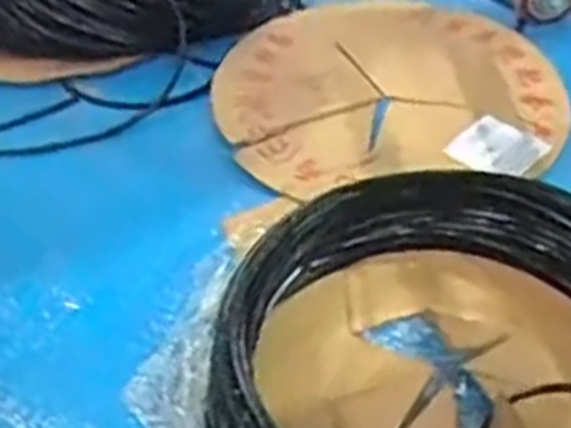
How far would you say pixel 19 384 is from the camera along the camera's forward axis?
1006 mm

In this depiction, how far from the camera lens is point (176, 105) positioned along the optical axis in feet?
4.38

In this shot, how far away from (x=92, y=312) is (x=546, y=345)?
1.603 ft

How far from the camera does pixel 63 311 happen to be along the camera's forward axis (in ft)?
3.55

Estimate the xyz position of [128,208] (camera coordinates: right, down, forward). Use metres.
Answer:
(-0.195, -0.007, 1.218)

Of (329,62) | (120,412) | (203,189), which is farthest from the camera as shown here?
(329,62)

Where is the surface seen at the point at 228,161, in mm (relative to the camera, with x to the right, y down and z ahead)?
(-72, -66, 1239)

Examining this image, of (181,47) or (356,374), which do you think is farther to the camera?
(181,47)

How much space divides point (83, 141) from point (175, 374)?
42.3cm

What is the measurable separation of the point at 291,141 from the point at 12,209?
0.36m

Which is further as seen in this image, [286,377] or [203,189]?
[203,189]

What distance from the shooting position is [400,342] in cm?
102.2

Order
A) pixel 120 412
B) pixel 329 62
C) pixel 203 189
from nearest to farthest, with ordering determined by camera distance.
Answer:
pixel 120 412 < pixel 203 189 < pixel 329 62

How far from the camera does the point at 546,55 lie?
1.37 meters

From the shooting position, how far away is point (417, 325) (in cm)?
104.0

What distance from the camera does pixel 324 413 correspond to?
962mm

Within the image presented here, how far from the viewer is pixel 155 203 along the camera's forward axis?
1.22 m

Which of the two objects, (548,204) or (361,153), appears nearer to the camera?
(548,204)

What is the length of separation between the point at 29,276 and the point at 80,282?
6.6cm

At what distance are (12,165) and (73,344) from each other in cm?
34.1

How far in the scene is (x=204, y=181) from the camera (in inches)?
48.49

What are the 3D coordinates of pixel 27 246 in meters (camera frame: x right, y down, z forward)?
(-0.309, 0.039, 1.173)

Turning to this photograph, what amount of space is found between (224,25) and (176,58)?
8.1cm
